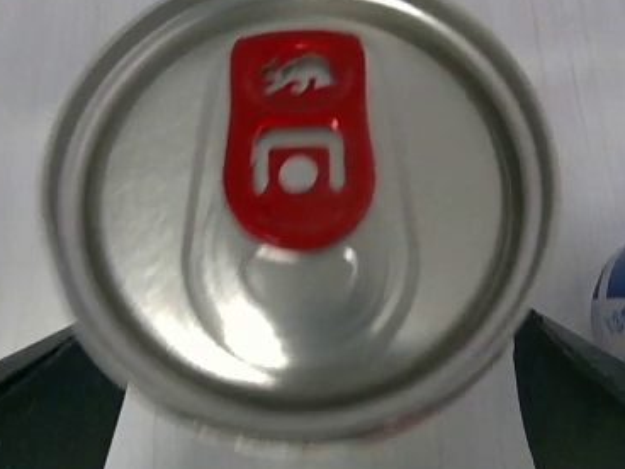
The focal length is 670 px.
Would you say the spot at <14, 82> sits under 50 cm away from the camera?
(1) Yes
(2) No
(1)

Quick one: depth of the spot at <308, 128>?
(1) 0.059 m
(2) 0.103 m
(2)

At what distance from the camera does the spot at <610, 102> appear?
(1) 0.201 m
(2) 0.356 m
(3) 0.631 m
(1)

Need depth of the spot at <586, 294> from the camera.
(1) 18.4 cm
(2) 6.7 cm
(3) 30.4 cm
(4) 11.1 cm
(1)

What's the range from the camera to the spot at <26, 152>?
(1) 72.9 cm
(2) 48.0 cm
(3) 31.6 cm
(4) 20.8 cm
(4)

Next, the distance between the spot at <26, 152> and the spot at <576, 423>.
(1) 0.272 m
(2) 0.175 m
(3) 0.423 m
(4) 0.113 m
(2)

